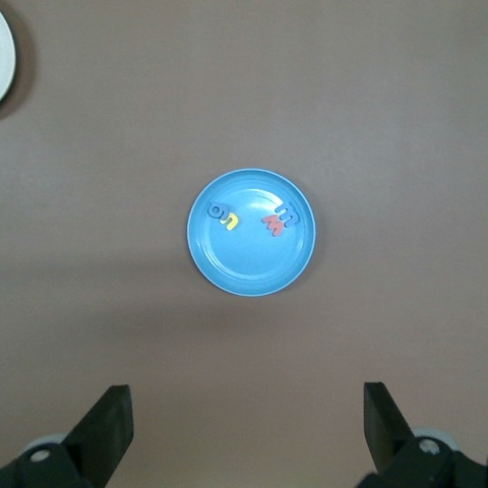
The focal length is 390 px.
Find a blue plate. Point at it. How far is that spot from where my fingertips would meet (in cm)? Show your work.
Where the fingertips would meet: pixel (248, 388), depth ≈ 16.4 cm
Blue plate: pixel (250, 228), depth ≈ 62.3 cm
Ahead = object depth - fingertip depth = 62.3 - 16.4 = 45.9 cm
Right of the fingertips ≈ -2.7 cm
Down from the fingertips ≈ -8.7 cm
Distance = √(ahead² + right² + down²) = √(45.9² + (-2.7)² + (-8.7)²) = 46.8 cm
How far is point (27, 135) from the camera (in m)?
0.609
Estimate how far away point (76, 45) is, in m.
0.595
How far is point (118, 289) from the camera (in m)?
0.636
